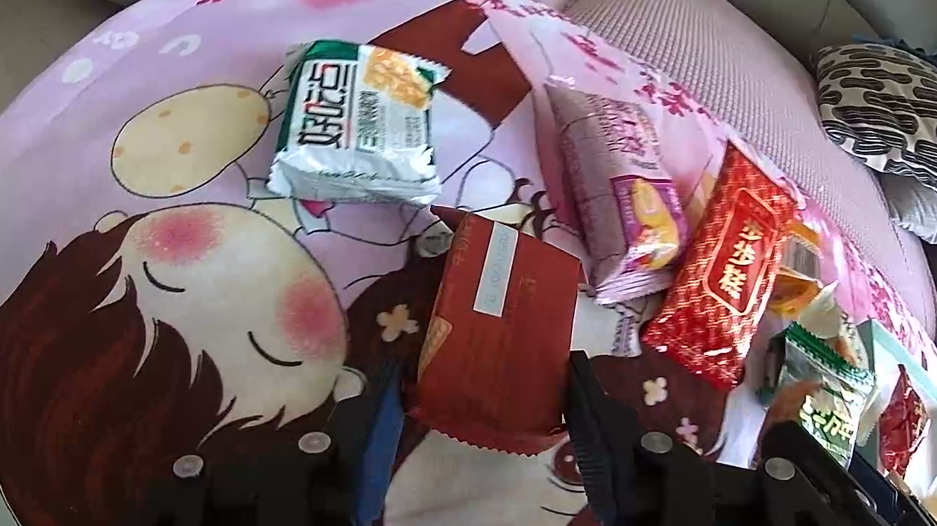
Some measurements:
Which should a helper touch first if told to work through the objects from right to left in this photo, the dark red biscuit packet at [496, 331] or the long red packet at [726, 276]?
the long red packet
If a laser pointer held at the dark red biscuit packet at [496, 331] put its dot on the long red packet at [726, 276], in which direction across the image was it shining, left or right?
right
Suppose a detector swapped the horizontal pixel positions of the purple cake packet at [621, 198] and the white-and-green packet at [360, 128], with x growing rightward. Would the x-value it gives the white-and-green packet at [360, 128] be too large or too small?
too large
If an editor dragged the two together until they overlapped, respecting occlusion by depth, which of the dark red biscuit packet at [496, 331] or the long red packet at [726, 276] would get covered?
the long red packet
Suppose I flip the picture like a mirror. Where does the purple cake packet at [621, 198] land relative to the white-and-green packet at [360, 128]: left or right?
left
